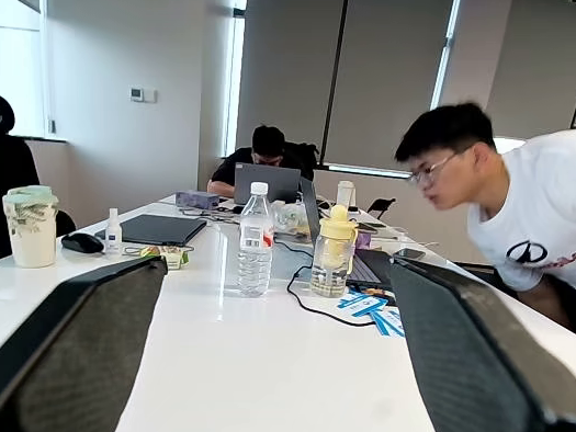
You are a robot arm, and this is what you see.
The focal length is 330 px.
Of the point at (347, 293) and the point at (323, 424), which has the smaller depth? Tell me briefly.
Answer: The point at (323, 424) is closest.
How far off is the yellow lid at (338, 229) from the lidded cup at (32, 224)? Tell me briefly.
Answer: Roughly 608 millimeters.
What is the distance between the camera and the lidded cup at (32, 224)? Tell me briefly.
Answer: Maybe 657 millimeters.
What's the distance from my viewpoint to the yellow lid at (338, 229)? Tell me briefly.
Answer: About 683 millimeters from the camera.
